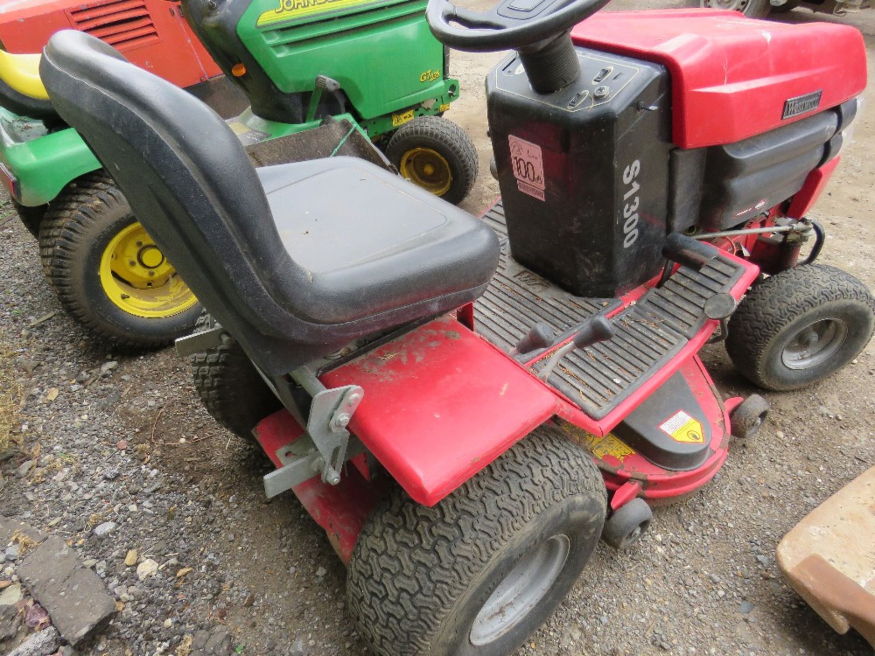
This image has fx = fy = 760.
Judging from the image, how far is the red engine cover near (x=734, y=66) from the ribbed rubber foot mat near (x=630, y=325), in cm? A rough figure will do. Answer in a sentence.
distance from the red engine cover near (x=734, y=66) to the ribbed rubber foot mat near (x=630, y=325) is roughly 57 cm
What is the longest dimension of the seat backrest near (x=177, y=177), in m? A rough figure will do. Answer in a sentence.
The physical length of the seat backrest near (x=177, y=177) comes to roughly 0.45 m.
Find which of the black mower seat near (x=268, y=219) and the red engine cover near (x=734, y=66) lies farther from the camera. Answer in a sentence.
Looking at the black mower seat near (x=268, y=219) and the red engine cover near (x=734, y=66), the one further back is the red engine cover.
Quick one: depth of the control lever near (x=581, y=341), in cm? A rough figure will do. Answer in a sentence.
Relative to the camera, the control lever near (x=581, y=341) sits at a depth of 138 cm.
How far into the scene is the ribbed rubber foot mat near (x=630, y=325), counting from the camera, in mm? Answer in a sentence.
Along the camera's viewing axis, the ribbed rubber foot mat near (x=630, y=325) is 1679 mm out.
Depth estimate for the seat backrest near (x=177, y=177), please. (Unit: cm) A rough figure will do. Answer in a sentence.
Relative to the camera, the seat backrest near (x=177, y=177) sits at a depth of 88 cm.
